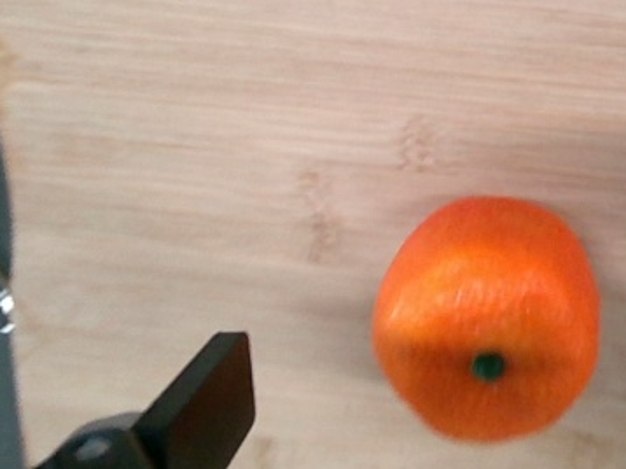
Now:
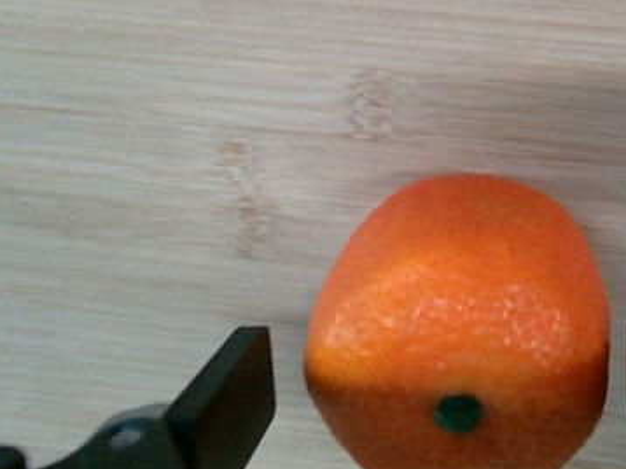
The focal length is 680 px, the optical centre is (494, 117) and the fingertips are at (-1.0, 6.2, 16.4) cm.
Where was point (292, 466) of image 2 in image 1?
[344, 436]
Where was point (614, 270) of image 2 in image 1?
[605, 273]
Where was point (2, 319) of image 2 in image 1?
[118, 312]
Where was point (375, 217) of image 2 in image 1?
[423, 227]
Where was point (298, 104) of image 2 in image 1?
[361, 142]
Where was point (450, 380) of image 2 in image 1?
[482, 341]
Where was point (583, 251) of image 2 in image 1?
[580, 254]
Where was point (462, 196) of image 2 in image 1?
[490, 211]
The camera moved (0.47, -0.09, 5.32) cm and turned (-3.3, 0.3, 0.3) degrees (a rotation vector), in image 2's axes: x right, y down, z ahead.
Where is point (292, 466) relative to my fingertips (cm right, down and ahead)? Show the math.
Same point in image 1: (344, 436)
Lens distortion: small
Without the rotation = (344, 436) rotated by (3.3, -0.3, -0.3) degrees = (346, 391)
Disparity in y = 391 - 466 = -75 px
Pixels from centre = 391 - 117 = 274 px
Depth = (focal length * move down - pixels from centre * move ahead) / disparity = (680 * (-0.09) - 274 * 5.32) / (-75) = (-61.2 - 1457.68) / (-75) = -1518.88 / (-75) = 20.3 cm
Right of the camera = (x - centre x) * depth / focal length = (292 - 494) * 20.3 / 680 = -6.0 cm
Down from the camera = (y - centre y) * depth / focal length = (466 - 117) * 20.3 / 680 = 10.4 cm
Offset = (right, down, depth) - fingertips = (-6.0, 10.4, 20.3) - (-1.0, 6.2, 16.4) = (-5.0, 4.2, 3.9) cm
Between the fingers? no
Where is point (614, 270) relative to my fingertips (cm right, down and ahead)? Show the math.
Same point in image 1: (605, 273)
Lens distortion: small
Without the rotation = (605, 273) rotated by (3.3, -0.3, -0.3) degrees = (601, 232)
Disparity in y = 232 - 270 = -38 px
Pixels from centre = 232 - 117 = 115 px
Depth = (focal length * move down - pixels from centre * move ahead) / disparity = (680 * (-0.09) - 115 * 5.32) / (-38) = (-61.2 - 611.8) / (-38) = -673 / (-38) = 17.7 cm
Right of the camera = (x - centre x) * depth / focal length = (614 - 494) * 17.7 / 680 = 3.1 cm
Down from the camera = (y - centre y) * depth / focal length = (270 - 117) * 17.7 / 680 = 4.0 cm
Offset = (right, down, depth) - fingertips = (3.1, 4.0, 17.7) - (-1.0, 6.2, 16.4) = (4.1, -2.2, 1.3) cm
Between the fingers? no
